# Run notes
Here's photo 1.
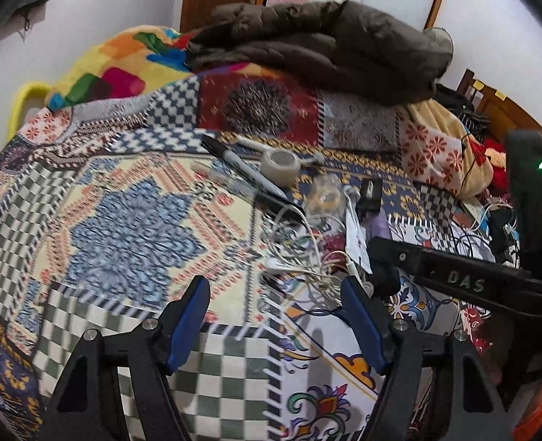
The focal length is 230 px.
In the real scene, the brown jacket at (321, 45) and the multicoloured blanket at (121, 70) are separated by 0.44 m, point to point.
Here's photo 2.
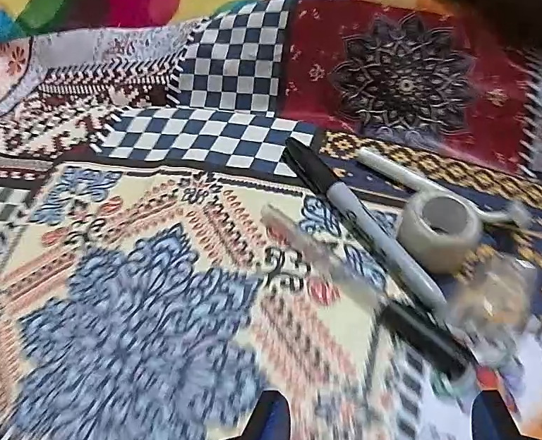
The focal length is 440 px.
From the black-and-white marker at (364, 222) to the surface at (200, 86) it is 0.24 m.
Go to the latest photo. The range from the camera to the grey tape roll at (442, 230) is 0.20 m.
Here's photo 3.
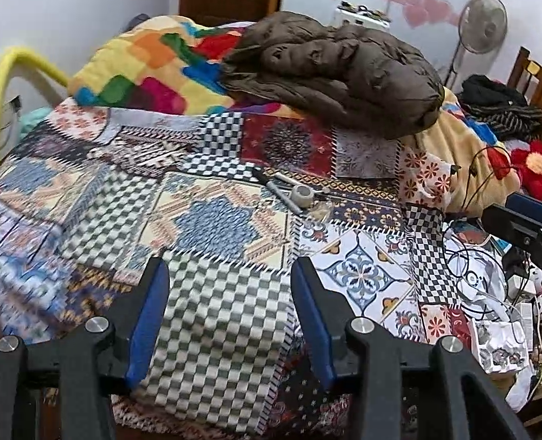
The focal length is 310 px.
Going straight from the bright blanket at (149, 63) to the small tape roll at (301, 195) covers 0.56 m.
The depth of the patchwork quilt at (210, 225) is 0.48 m.
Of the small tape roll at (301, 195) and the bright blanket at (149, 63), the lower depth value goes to the small tape roll.
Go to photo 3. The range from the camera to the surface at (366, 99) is 0.59 m.
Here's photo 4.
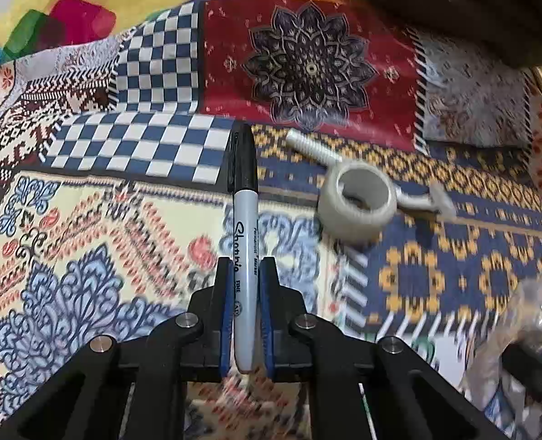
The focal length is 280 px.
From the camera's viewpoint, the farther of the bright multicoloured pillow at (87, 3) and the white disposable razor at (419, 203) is the bright multicoloured pillow.
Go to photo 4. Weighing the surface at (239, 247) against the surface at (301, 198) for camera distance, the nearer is the surface at (239, 247).
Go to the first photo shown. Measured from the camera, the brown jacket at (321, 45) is 0.28 m away.
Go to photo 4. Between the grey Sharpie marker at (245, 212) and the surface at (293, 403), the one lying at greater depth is the grey Sharpie marker at (245, 212).
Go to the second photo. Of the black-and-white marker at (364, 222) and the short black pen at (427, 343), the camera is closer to the short black pen.
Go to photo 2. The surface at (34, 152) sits 0.30 m from the camera.
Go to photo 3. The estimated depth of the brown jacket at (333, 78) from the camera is 0.62 m.
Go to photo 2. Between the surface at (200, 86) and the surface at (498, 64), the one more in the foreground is the surface at (498, 64).
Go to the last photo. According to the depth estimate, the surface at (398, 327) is 0.12 m from the camera.
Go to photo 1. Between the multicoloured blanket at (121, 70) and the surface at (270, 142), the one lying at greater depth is the multicoloured blanket at (121, 70).
